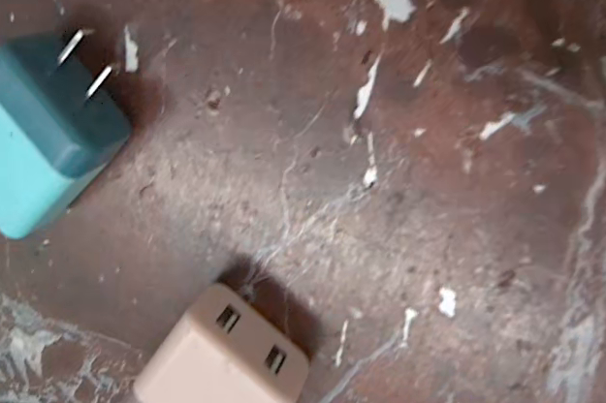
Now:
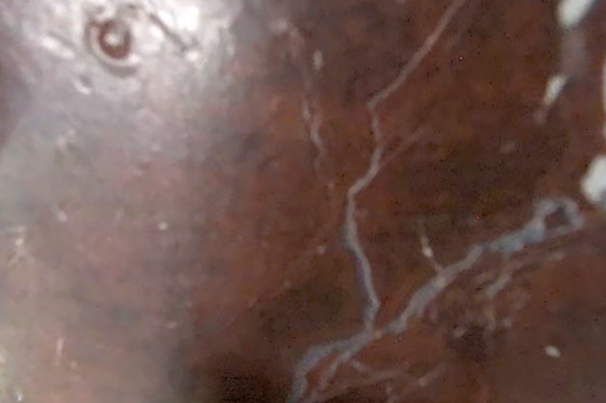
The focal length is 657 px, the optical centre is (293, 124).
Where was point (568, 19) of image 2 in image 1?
[357, 116]
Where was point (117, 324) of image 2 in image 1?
[180, 228]
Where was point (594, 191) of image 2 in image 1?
[367, 183]
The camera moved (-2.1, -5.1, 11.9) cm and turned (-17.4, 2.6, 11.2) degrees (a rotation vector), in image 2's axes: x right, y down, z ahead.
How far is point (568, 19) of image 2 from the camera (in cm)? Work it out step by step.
Match in image 1: (357, 116)
Lens distortion: small, but non-square pixels can throw off triangulation
Depth by eye: about 5.9 cm
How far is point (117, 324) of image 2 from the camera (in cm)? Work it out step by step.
Match in image 1: (180, 228)
Lens distortion: small, but non-square pixels can throw off triangulation
Depth by eye: about 9.1 cm
